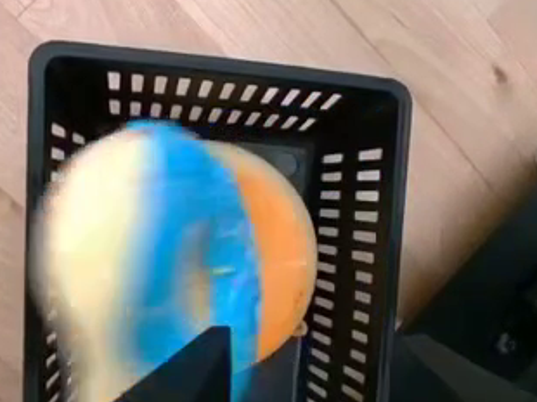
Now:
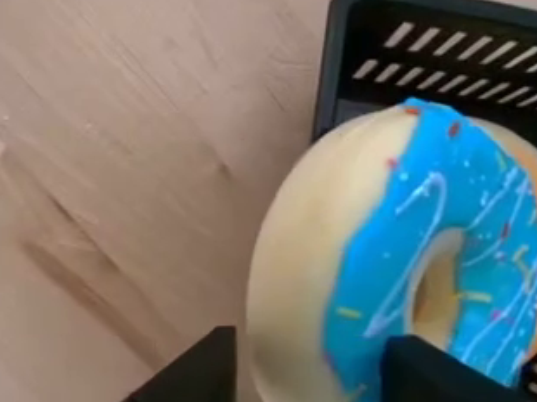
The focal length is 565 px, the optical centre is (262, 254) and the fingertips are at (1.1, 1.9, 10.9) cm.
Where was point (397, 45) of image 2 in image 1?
[121, 88]
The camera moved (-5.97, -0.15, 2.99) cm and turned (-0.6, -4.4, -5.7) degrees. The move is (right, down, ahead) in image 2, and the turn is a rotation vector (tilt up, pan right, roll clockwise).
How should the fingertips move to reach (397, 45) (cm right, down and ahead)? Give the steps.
Same point in image 1: (121, 88)
Lens distortion: small
With the camera's turn undone = (121, 88) rotated by (0.6, 4.4, 5.7) degrees = (183, 73)
Parallax in x = 183 - 397 = -214 px
Pixels from centre = 183 - 262 = -79 px
Depth = (focal length · move right - pixels from centre · move ahead) / parallax = (565 · (-5.97) - (-79) · 2.99) / (-214) = (-3373.05 - (-236.21)) / (-214) = -3136.84 / (-214) = 14.7 cm
Right of the camera = (x - centre x) · depth / focal length = (397 - 262) · 14.7 / 565 = 3.5 cm
Down from the camera = (y - centre y) · depth / focal length = (45 - 254) · 14.7 / 565 = -5.4 cm
Offset = (right, down, depth) - fingertips = (3.5, -5.4, 14.7) - (1.1, 1.9, 10.9) = (2.4, -7.3, 3.8) cm
Between the fingers? no
